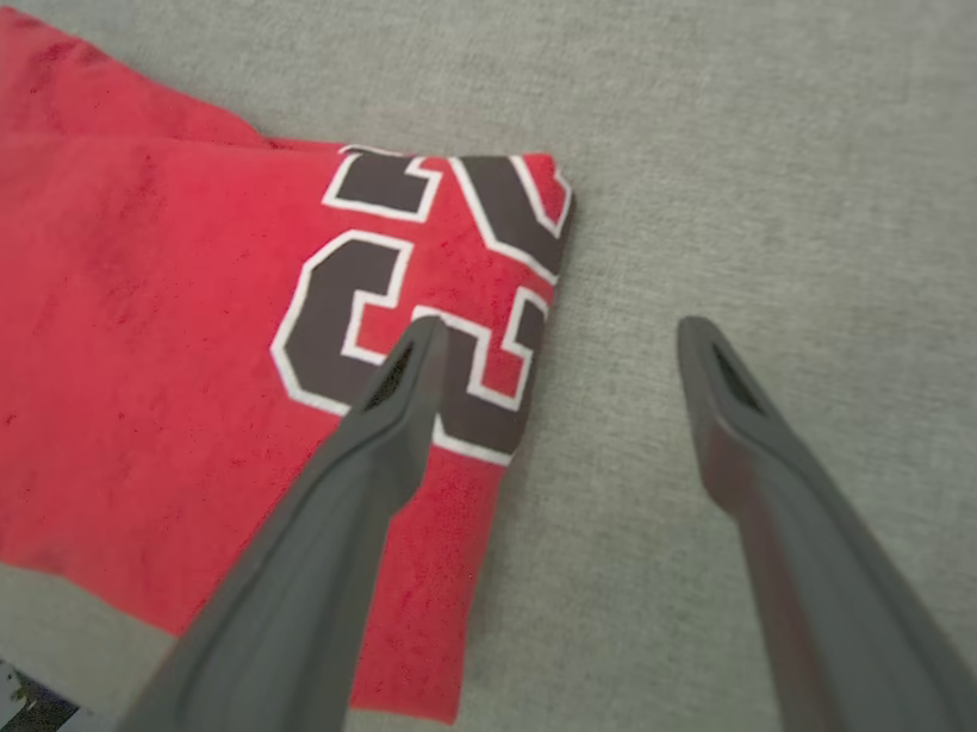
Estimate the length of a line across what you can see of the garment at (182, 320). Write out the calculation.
True size ≈ 14.2 cm
Endpoints: (106, 601), (237, 118)
Size in pixels = √((237 − 106)² + (601 − 118)²) = 500 px
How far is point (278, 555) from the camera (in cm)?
6.4
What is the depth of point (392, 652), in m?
0.132
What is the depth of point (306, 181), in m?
0.155
